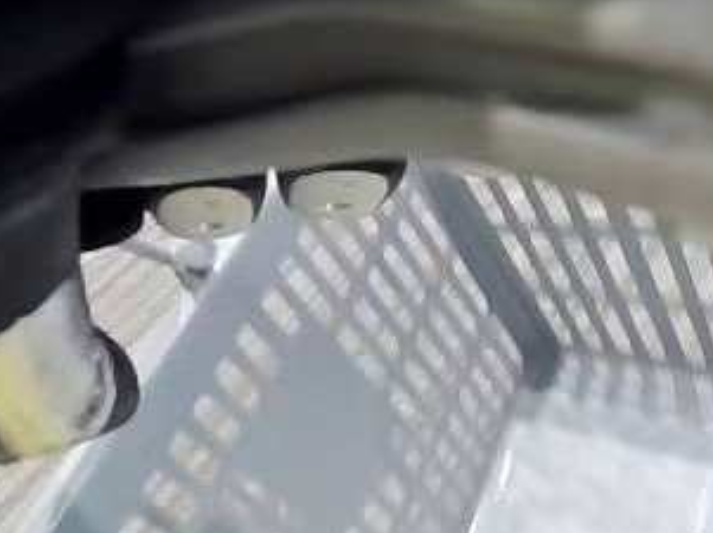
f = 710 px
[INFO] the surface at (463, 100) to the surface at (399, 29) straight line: 12 mm
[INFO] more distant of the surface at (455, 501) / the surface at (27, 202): the surface at (455, 501)
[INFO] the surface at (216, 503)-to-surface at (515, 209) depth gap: 74 mm
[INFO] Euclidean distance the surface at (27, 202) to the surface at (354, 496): 233 mm
